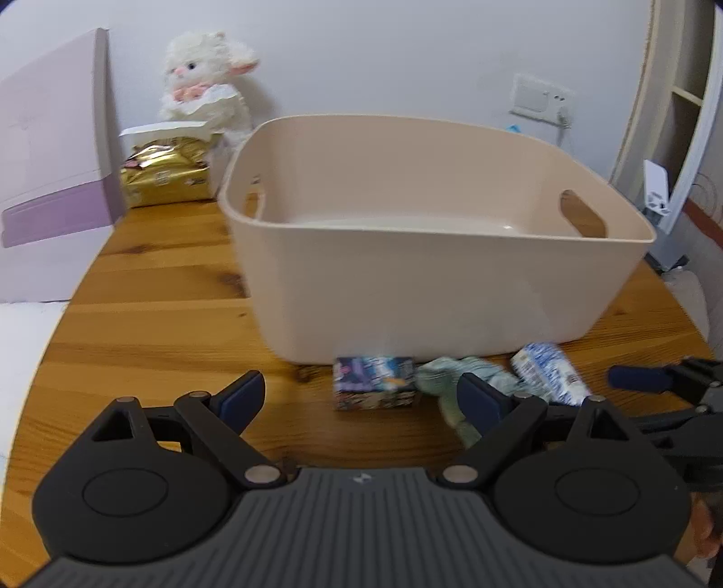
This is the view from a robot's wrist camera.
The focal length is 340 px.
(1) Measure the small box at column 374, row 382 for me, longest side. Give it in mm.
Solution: About 49 millimetres.
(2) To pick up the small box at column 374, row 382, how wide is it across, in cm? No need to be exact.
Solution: About 3 centimetres.
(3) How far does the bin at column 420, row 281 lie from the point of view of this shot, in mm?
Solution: About 160 millimetres.
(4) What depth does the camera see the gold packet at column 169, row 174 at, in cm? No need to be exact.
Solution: About 36 centimetres.
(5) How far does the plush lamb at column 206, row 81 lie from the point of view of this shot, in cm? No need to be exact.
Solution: About 38 centimetres.
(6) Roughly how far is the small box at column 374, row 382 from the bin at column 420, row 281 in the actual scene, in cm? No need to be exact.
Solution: About 7 centimetres.
